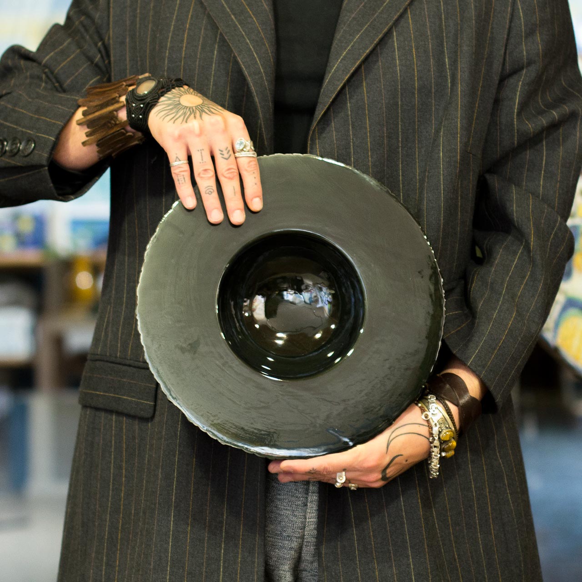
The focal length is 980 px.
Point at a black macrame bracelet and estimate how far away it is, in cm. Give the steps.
Pixel: (147, 100)
Opposite edges: (128, 124), (165, 77)
Apparent span = sqrt((165 - 128)^2 + (124 - 77)^2) = 60 px
True span: about 5.8 cm
Distance = focal length * true span / apparent span = 980 * 5.8 / 60 = 94.7 cm
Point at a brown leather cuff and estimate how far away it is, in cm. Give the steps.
Pixel: (456, 397)
Opposite edges: (436, 374), (474, 420)
Apparent span = sqrt((474 - 436)^2 + (420 - 374)^2) = 60 px
True span: about 5.8 cm
Distance = focal length * true span / apparent span = 980 * 5.8 / 60 = 94.7 cm
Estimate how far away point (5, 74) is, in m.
1.073
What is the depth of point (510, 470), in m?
1.044
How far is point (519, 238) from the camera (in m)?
1.012
